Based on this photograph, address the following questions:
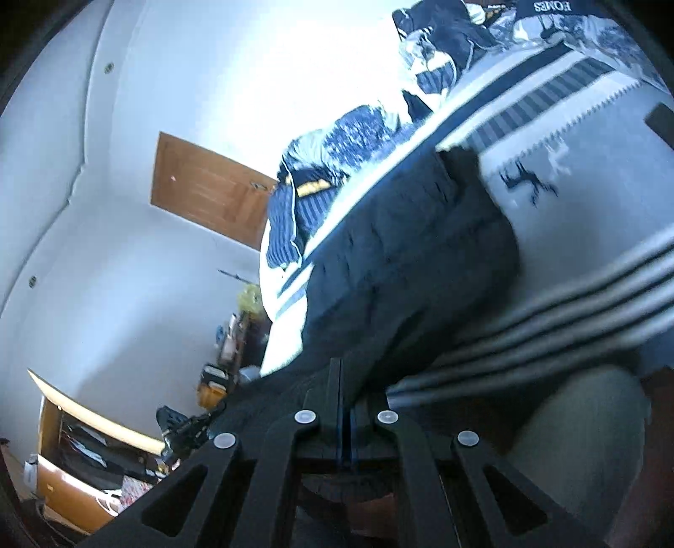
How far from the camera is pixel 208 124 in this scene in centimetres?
167.8

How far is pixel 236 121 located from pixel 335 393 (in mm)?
2375

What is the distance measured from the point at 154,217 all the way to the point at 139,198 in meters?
0.38

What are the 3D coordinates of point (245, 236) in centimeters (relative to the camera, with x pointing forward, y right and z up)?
(281.1, -111.4, 70.9)

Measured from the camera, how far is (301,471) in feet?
0.22

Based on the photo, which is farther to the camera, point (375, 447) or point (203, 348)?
point (203, 348)

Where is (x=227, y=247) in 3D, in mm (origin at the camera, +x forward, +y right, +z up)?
(2776, -1328, 583)

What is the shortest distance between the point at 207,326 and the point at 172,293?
50.5 centimetres

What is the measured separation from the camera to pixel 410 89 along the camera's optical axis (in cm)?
62.6

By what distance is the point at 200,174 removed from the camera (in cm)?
210.7

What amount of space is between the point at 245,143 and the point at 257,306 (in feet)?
4.74

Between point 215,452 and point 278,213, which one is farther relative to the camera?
point 278,213

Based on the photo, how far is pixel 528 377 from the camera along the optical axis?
0.689 ft

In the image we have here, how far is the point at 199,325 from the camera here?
221.8 cm

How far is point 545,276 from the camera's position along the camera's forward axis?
0.753ft

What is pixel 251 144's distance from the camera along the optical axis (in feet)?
6.19

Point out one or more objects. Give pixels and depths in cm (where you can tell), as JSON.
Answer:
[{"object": "brown door", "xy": [207, 190], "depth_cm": 226.4}, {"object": "bed cover", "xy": [590, 177]}]

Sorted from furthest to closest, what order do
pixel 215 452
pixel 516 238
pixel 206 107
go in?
1. pixel 206 107
2. pixel 516 238
3. pixel 215 452
